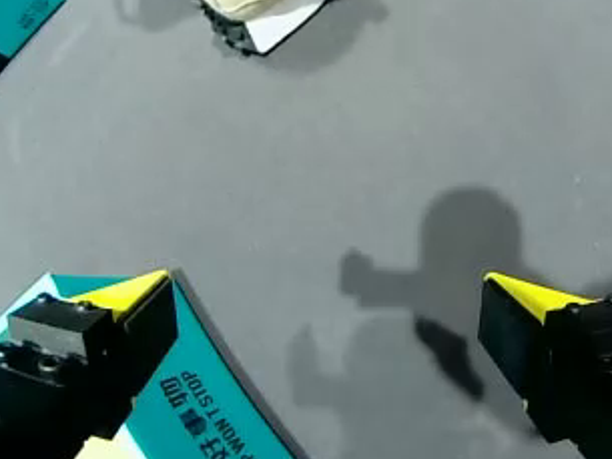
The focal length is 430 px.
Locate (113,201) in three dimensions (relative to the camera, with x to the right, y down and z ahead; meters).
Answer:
(-0.186, -0.019, 0.383)

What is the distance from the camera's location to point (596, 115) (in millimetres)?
268

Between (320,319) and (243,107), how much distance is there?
187 mm

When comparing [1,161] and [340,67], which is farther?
[1,161]

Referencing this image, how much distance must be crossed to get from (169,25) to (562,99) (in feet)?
1.24

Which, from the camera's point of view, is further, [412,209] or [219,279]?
[219,279]

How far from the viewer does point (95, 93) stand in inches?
15.88

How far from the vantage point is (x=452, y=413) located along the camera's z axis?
289 millimetres

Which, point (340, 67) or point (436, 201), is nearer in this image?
point (436, 201)

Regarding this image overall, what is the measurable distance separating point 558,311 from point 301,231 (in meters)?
0.26

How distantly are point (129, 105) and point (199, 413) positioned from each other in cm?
29.3

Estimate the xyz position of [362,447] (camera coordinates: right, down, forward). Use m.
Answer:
(0.039, 0.177, 0.305)

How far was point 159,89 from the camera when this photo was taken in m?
0.38

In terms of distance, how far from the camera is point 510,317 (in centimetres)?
9.8

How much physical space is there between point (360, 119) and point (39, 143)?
0.37 metres

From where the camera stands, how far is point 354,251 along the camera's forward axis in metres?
0.32

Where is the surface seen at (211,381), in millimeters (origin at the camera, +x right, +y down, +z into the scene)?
(-71, 118, 303)

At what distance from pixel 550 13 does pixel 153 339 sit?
365 mm

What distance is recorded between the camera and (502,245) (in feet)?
0.94

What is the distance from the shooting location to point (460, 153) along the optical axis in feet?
0.98

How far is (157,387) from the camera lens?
248 millimetres

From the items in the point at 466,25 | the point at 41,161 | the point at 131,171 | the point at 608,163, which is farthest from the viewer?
the point at 41,161

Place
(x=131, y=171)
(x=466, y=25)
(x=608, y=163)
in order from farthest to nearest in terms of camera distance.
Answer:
(x=131, y=171), (x=466, y=25), (x=608, y=163)
